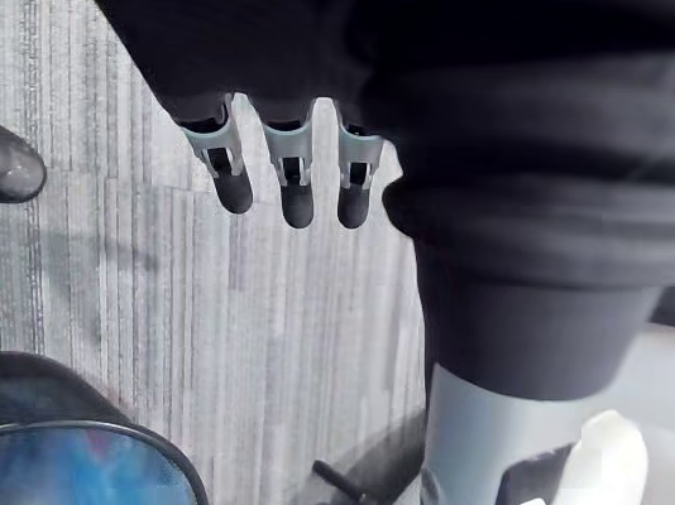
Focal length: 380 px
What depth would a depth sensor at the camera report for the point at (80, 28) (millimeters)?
Around 393 mm
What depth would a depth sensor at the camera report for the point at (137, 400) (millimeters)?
Around 446 mm
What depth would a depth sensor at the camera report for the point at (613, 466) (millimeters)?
Around 525 mm
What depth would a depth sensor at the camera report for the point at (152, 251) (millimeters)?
Around 446 mm
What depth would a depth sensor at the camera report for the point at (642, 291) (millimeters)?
Around 53 mm
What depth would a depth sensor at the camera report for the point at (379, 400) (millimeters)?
Around 693 mm
